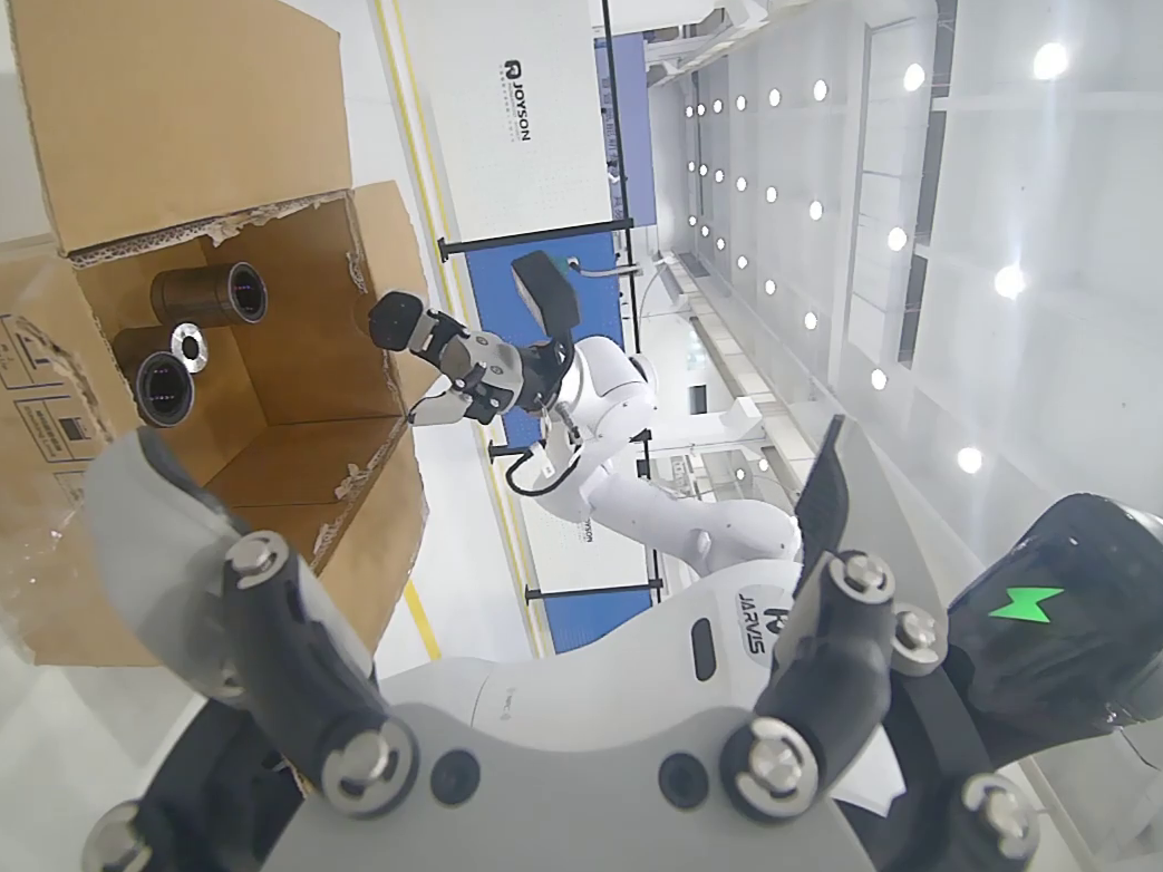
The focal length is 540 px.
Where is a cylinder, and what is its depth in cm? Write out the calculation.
Position in the image: (210, 296)
Opposite edges: (206, 266), (211, 326)
Apparent size = √((211 − 206)² + (326 − 266)²) = 60 px
True size ≈ 4.8 cm
Distance = focal length × true size ÷ apparent size = 540 × 4.8 ÷ 60 = 43.2 cm
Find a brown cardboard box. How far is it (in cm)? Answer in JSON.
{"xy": [181, 99], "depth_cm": 24.5}
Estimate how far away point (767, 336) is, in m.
8.49
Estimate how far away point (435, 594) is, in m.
2.62
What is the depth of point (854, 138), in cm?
640.1
